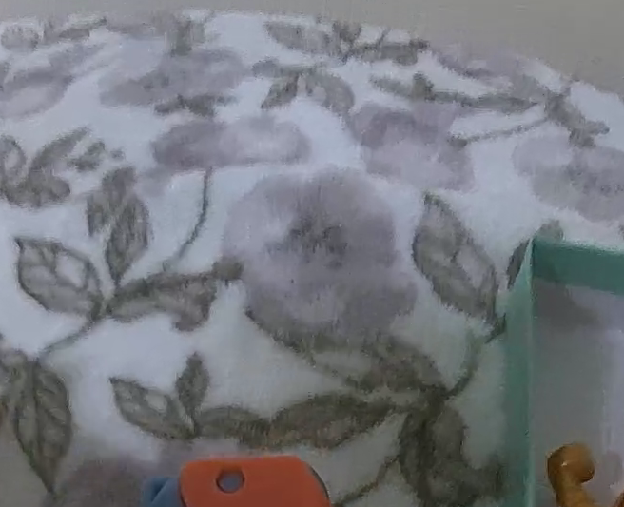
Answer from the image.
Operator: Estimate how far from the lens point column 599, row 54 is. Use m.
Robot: 0.308 meters.
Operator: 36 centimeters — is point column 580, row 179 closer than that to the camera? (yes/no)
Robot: Yes.
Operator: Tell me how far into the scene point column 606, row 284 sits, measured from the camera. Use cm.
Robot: 16.7 centimeters.
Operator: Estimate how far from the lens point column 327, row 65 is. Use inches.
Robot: 11.6 inches.
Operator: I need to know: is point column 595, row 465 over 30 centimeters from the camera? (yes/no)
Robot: No.
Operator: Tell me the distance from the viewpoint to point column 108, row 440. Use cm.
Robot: 15.2 centimeters.
